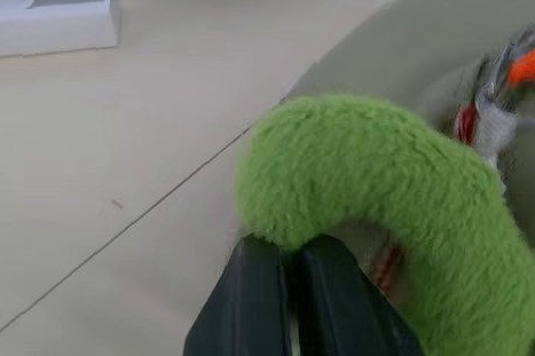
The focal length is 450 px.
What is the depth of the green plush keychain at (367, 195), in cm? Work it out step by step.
Real size ≈ 6.9 cm
Edge pixels: (274, 111), (531, 345)
Size in pixels = √((531 − 274)² + (345 − 111)²) = 348 px
Depth = focal length × real size / size in pixels = 450 × 6.9 / 348 = 8.9 cm
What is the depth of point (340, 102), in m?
0.085
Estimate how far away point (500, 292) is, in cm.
8.5
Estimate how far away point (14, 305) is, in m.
0.235
